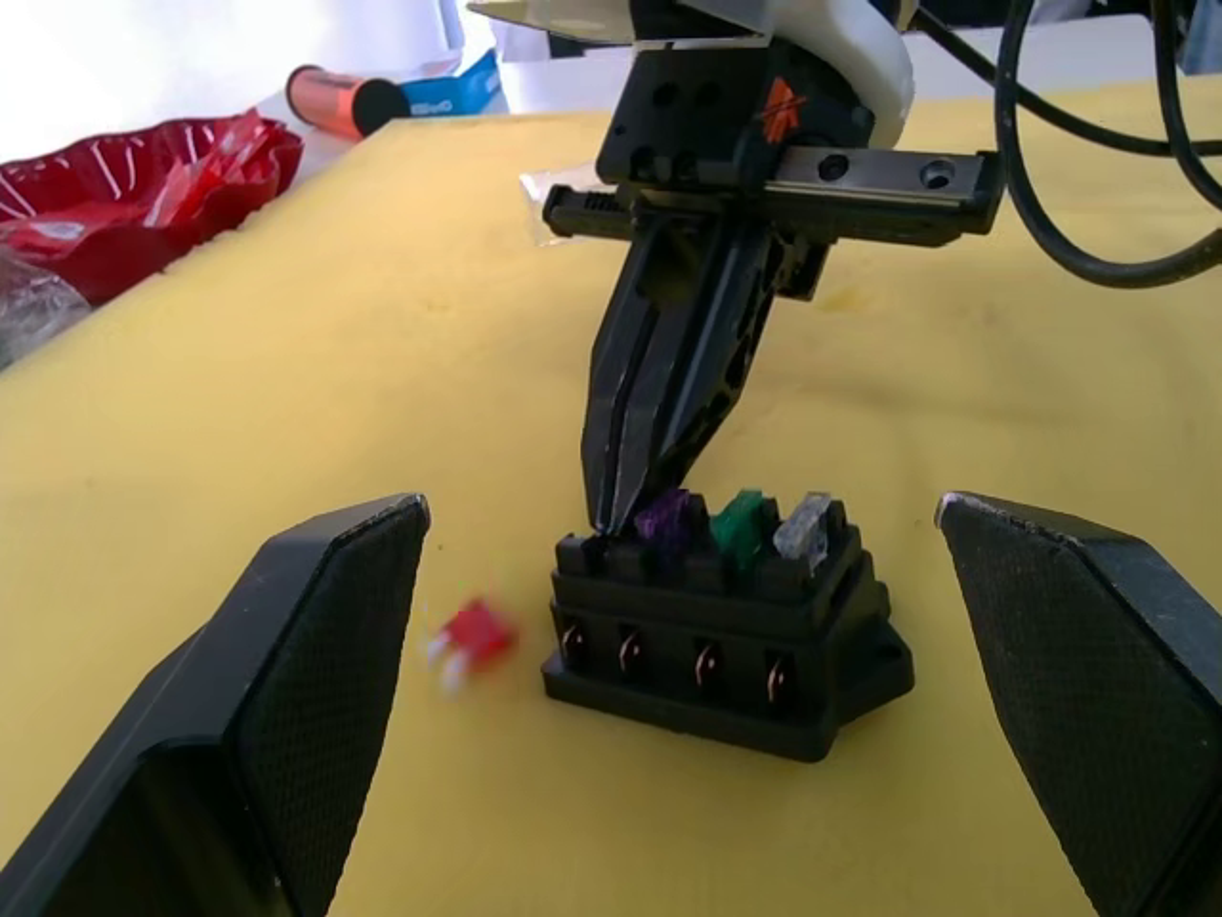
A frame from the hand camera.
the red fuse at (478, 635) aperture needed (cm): 1.8
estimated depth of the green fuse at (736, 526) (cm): 15.6
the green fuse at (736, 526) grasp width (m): 0.010
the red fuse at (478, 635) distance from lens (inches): 7.2
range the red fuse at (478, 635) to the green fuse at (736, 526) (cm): 7.0
